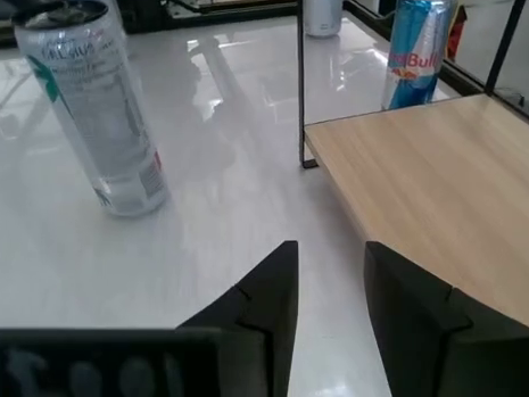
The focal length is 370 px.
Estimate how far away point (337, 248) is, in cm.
28.6
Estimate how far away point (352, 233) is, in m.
0.297
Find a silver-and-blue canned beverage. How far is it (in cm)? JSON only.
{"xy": [423, 40], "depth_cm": 34.2}
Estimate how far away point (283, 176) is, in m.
0.353
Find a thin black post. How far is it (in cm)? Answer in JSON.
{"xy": [499, 57], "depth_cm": 35.6}
